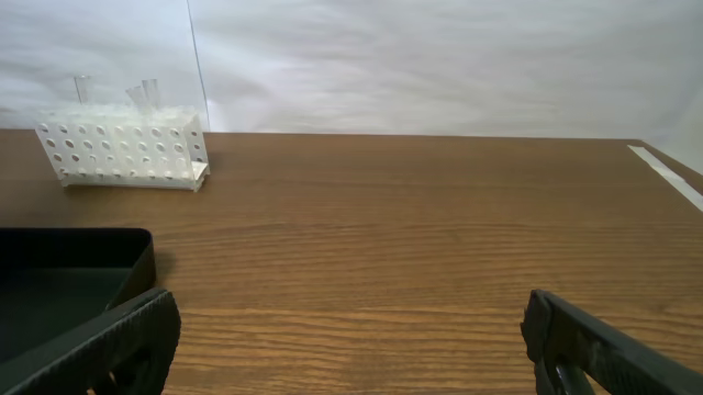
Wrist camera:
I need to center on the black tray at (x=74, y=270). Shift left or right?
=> left
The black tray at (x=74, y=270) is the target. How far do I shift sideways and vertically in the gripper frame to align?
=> left 26.4 centimeters / down 14.4 centimeters
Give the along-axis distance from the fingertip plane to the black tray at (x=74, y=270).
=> 18.7 centimeters
